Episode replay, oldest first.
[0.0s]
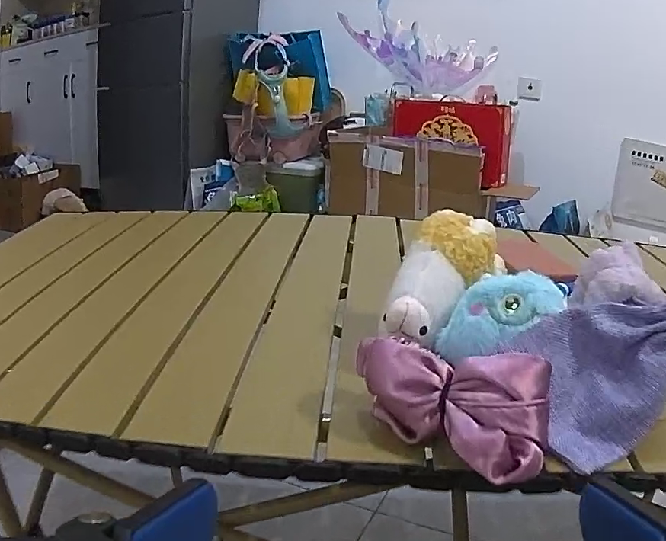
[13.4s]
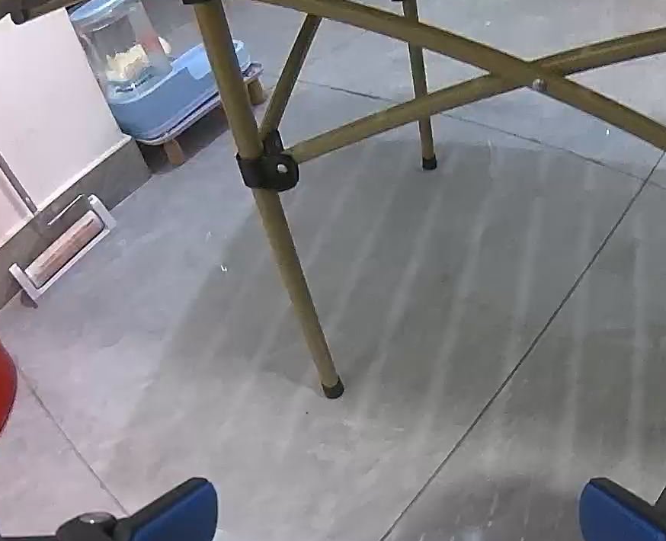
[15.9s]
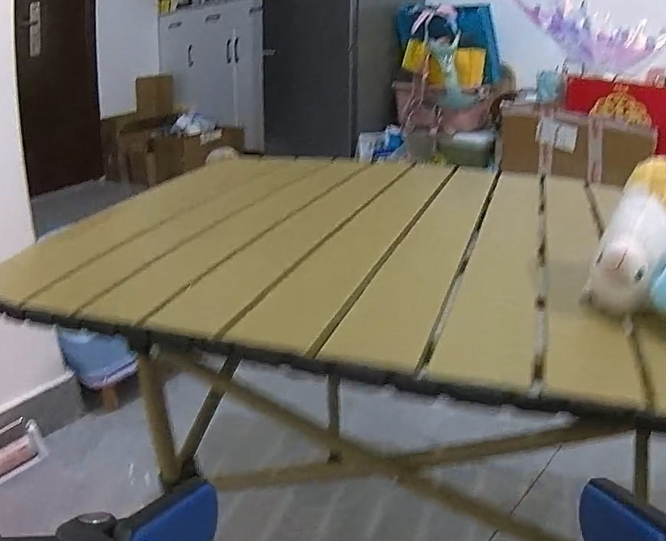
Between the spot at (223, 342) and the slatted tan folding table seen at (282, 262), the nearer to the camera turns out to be the spot at (223, 342).
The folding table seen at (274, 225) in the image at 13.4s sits 46 centimetres from the camera.
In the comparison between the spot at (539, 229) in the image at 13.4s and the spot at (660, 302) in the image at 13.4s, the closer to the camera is the spot at (660, 302) in the image at 13.4s.
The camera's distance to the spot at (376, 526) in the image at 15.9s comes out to 79 centimetres.
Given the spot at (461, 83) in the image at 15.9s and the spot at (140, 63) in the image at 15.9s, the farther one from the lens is the spot at (140, 63) in the image at 15.9s.
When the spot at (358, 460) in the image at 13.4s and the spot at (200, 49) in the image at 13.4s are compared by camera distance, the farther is the spot at (200, 49) in the image at 13.4s.
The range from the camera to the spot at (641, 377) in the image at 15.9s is 27 centimetres.
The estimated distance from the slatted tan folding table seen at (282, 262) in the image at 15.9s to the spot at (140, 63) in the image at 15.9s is 343 centimetres.
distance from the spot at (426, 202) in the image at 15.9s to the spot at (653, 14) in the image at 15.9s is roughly 189 centimetres
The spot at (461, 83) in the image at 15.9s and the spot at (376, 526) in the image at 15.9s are 179 centimetres apart.
